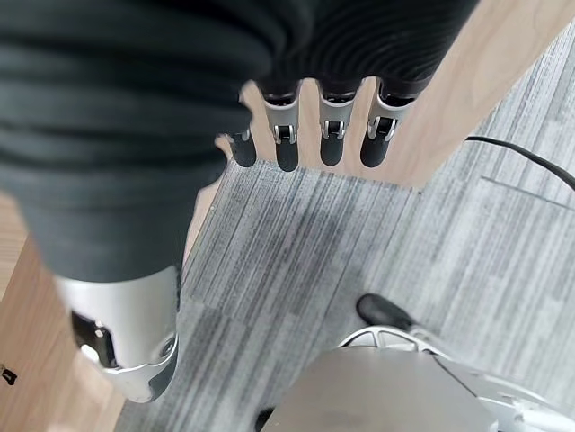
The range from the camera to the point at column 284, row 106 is 131 millimetres.
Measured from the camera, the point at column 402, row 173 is 506 millimetres away.
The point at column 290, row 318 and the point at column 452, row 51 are 520 millimetres apart.
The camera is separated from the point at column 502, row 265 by 558 millimetres.
